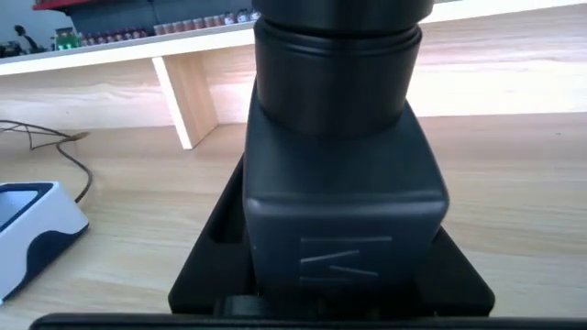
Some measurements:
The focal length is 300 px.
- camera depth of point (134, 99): 52.4 cm
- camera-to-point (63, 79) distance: 54.2 cm
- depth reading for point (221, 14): 191.1 cm
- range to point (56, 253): 30.9 cm
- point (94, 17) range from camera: 206.2 cm
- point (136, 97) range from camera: 52.1 cm
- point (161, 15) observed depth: 197.9 cm
